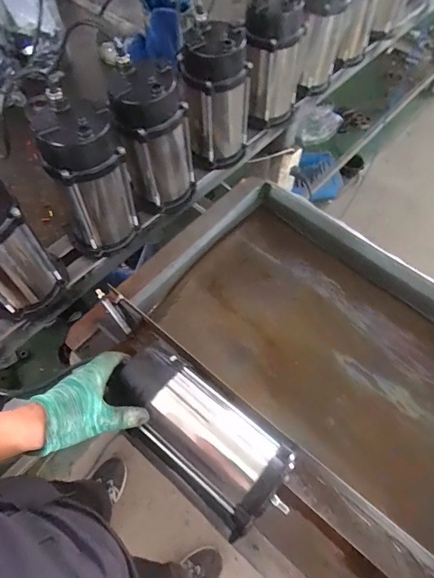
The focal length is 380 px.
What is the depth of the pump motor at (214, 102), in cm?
77.3
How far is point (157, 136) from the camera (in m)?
0.655
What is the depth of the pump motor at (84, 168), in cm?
65.2
